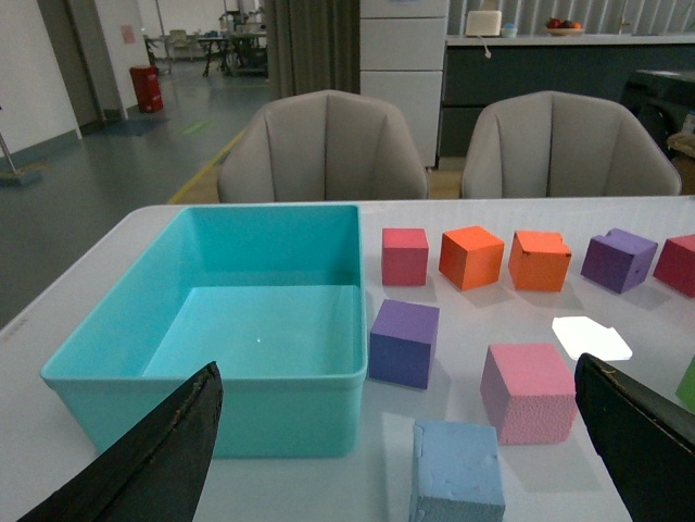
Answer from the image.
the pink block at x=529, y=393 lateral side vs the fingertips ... right
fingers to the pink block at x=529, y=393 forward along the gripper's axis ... 16.8 centimetres
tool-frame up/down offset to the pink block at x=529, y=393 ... 18.7 centimetres down
